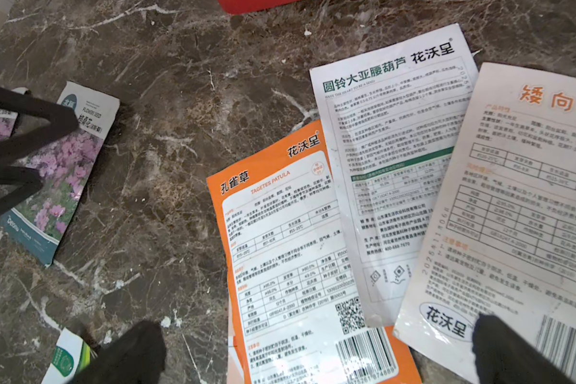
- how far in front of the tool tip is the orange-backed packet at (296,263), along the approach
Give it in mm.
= 100
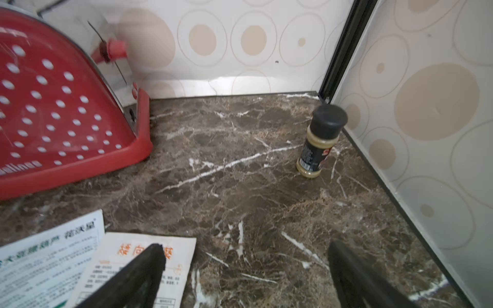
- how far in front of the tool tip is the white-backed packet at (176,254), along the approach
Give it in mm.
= 65
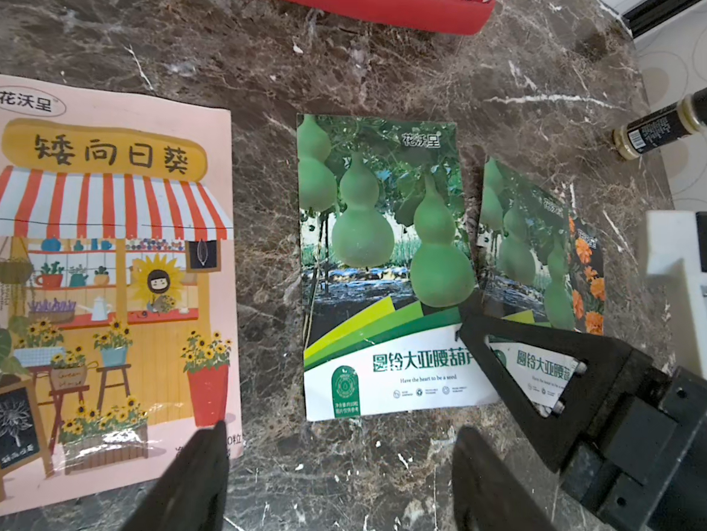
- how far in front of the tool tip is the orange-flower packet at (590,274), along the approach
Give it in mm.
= 262
